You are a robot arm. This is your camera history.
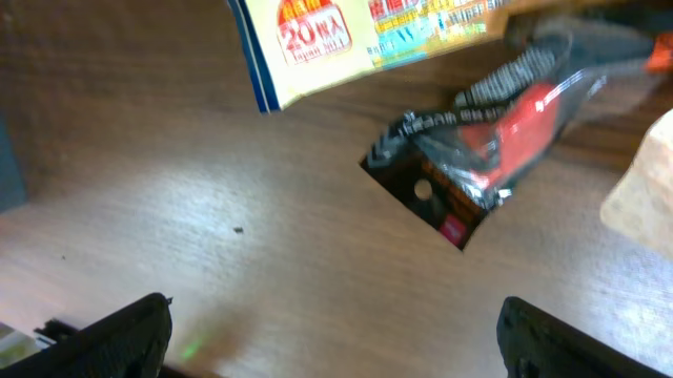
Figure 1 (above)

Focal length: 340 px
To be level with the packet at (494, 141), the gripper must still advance 7.2 cm.
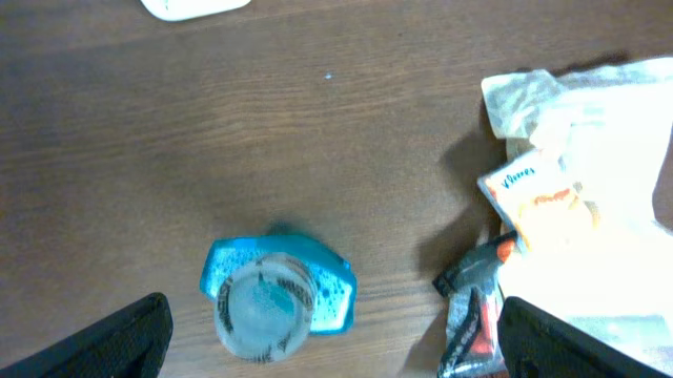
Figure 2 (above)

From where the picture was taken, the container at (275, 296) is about 10.4 cm away.
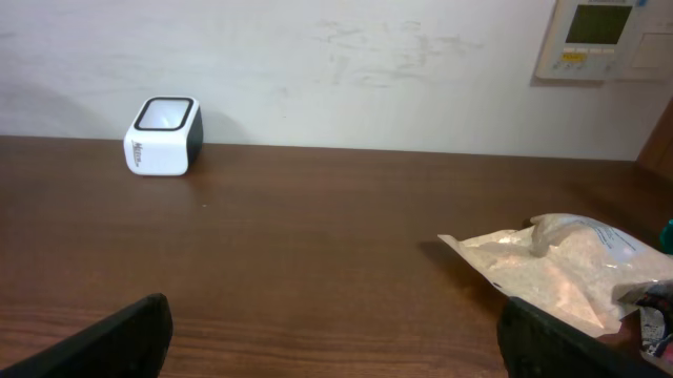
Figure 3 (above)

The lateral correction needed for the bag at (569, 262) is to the right.
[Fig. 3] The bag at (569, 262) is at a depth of 33.3 cm.
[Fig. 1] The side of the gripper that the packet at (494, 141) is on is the right.
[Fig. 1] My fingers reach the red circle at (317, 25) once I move 0.9 cm to the left, 7.4 cm up and 11.4 cm forward.
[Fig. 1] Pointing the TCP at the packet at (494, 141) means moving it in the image up.
